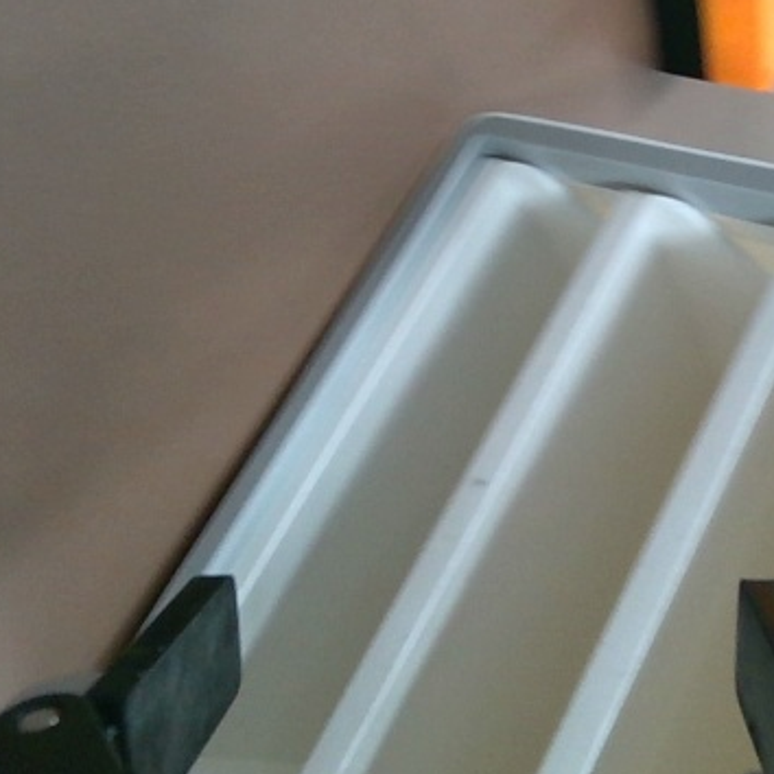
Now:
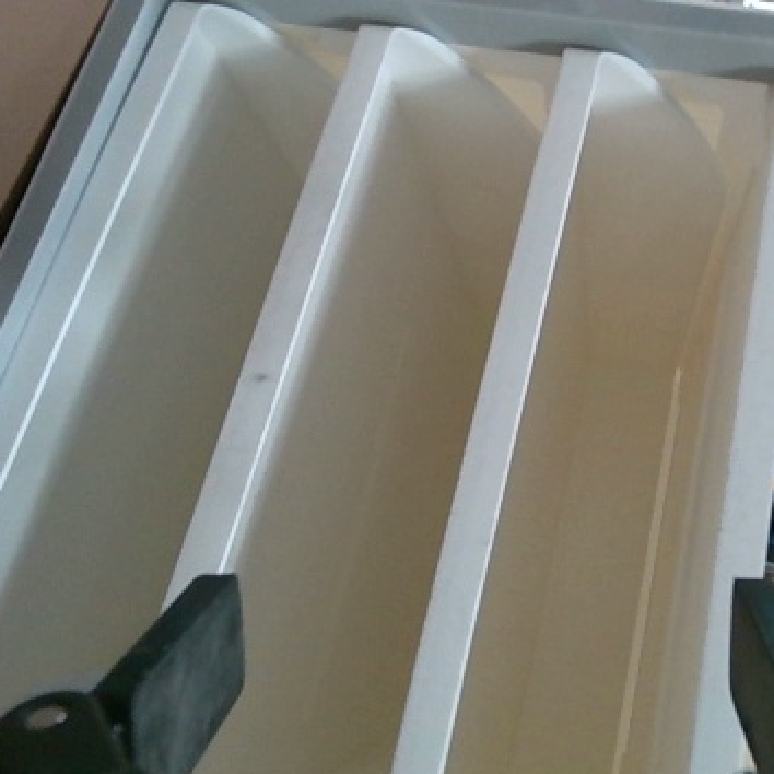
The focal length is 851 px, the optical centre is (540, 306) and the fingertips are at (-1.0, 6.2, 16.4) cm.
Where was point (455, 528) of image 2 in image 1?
[603, 654]
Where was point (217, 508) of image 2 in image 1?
[419, 587]
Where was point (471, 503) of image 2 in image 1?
[621, 638]
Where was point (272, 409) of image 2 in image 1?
[481, 512]
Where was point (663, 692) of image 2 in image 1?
out of view
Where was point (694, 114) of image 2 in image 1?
out of view
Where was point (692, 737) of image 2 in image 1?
out of view
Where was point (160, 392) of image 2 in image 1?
[423, 472]
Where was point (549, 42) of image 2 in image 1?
out of view
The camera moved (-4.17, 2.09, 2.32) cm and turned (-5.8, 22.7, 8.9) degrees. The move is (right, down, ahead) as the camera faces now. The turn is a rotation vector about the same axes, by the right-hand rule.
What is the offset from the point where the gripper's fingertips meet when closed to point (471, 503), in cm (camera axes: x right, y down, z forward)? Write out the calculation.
In image 1: (621, 638)
Lens distortion: small
Without the rotation = (621, 638) rotated by (5.8, -22.7, -8.9) degrees = (325, 560)
Parallax in x = 325 - 471 = -146 px
Pixels from centre = 325 - 540 = -215 px
Depth = (focal length * move right - pixels from centre * move ahead) / parallax = (851 * (-4.17) - (-215) * 2.32) / (-146) = (-3548.67 - (-498.8)) / (-146) = -3049.87 / (-146) = 20.9 cm
Right of the camera = (x - centre x) * depth / focal length = (471 - 540) * 20.9 / 851 = -1.7 cm
Down from the camera = (y - centre y) * depth / focal length = (503 - 306) * 20.9 / 851 = 4.8 cm
Offset = (right, down, depth) - fingertips = (-1.7, 4.8, 20.9) - (-1.0, 6.2, 16.4) = (-0.7, -1.4, 4.5) cm
Between the fingers? no
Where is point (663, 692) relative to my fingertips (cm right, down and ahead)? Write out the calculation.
In image 1: out of view, so can't triangulate
Depth by eye ≈ 23.9 cm
Right of the camera = (x - centre x) * depth / focal length = (663 - 540) * 23.9 / 851 = 3.5 cm
Down from the camera = (y - centre y) * depth / focal length = (692 - 306) * 23.9 / 851 = 10.8 cm
Offset = (right, down, depth) - fingertips = (3.5, 10.8, 23.9) - (-1.0, 6.2, 16.4) = (4.5, 4.6, 7.5) cm
Between the fingers? no
